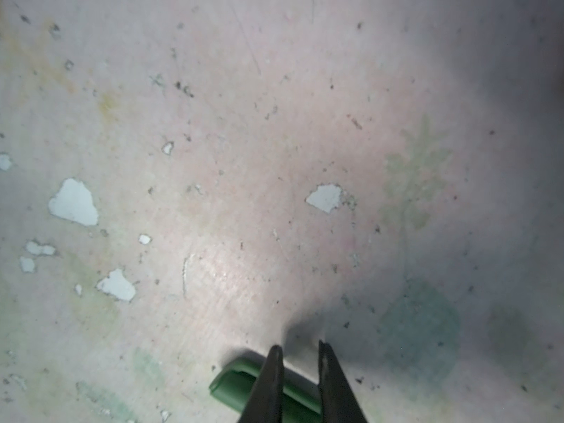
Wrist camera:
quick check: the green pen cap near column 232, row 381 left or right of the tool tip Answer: I'd say left.
